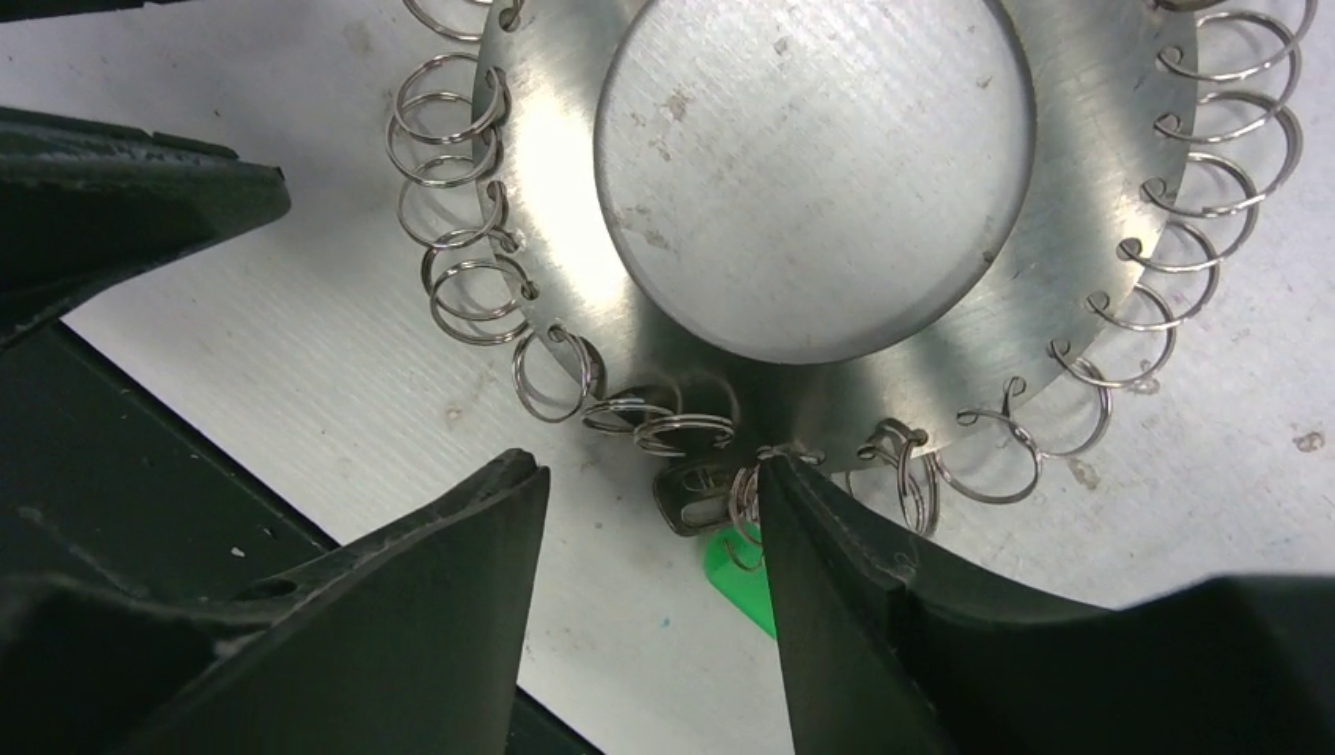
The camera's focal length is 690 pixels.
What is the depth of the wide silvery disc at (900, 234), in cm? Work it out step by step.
Actual span ~ 13.3 cm
Opposite edges: (518, 234), (1159, 234)
Apparent span = 1159 - 518 = 641 px
Distance from the camera = focal length * actual span / apparent span = 690 * 13.3 / 641 = 14.3 cm
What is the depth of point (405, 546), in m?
0.09
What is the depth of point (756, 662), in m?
0.19
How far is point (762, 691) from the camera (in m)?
0.19
